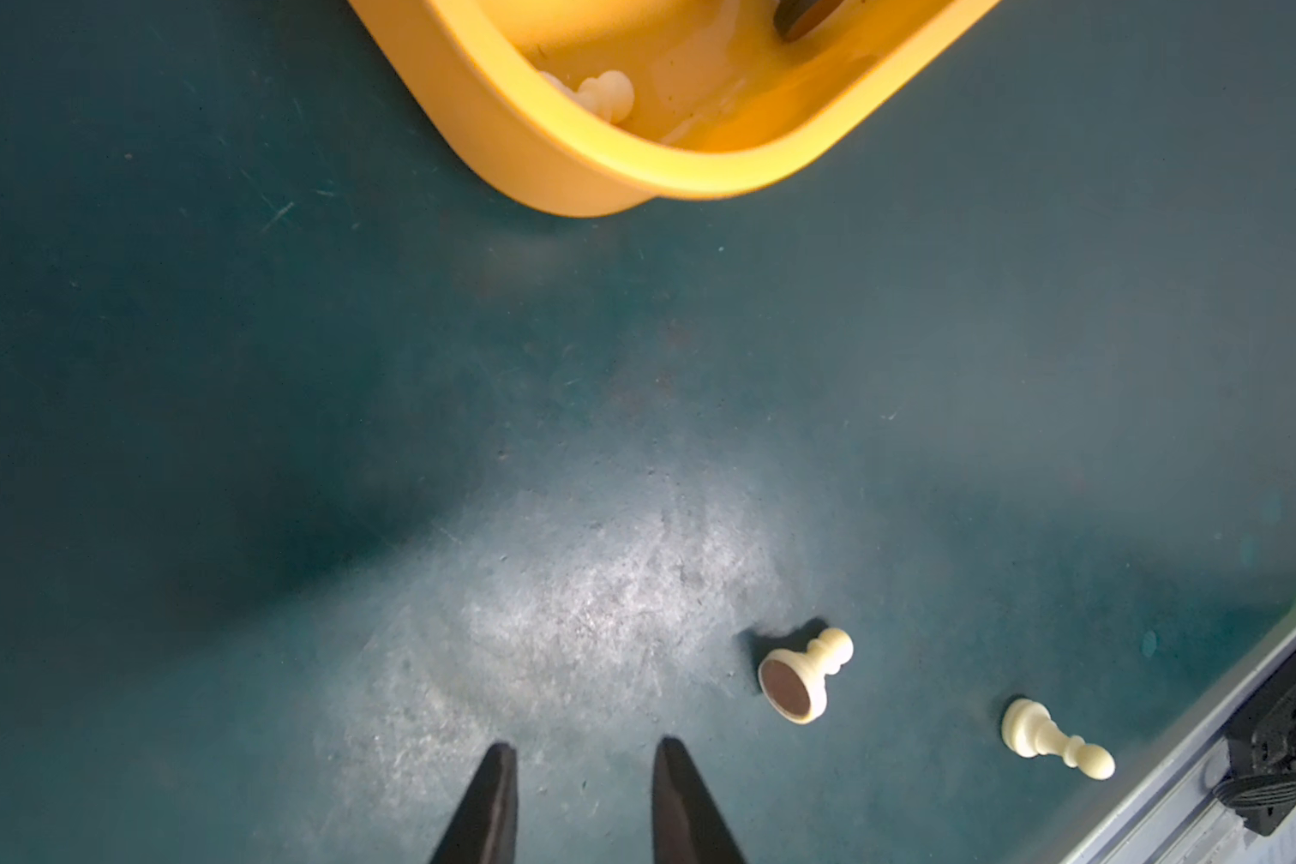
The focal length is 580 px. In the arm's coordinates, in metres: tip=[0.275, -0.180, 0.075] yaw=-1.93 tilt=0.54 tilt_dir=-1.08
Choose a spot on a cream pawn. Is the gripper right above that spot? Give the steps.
Cream pawn: at (804, 686)
Spot straight below the gripper: (497, 644)
Offset right in the picture ≈ 0.091 m
Offset up in the picture ≈ -0.019 m
Picture right, in the arm's axes = (cos(yaw), sin(yaw)) = (cos(-1.93), sin(-1.93)) = (-0.352, -0.936)
Picture up, in the arm's axes = (-sin(yaw), cos(yaw)) = (0.936, -0.352)
Move = offset right × picture right + offset up × picture up = 0.091 × (-0.352, -0.936) + (-0.019) × (0.936, -0.352) = (-0.050, -0.078) m
Target = tip + move = (0.275, -0.180) + (-0.050, -0.078) = (0.225, -0.258) m
Length of the move = √((-0.050)² + (-0.078)²) = 0.093 m
Lined up (within 0.02 m)? 0.093 ≥ 0.02, so no
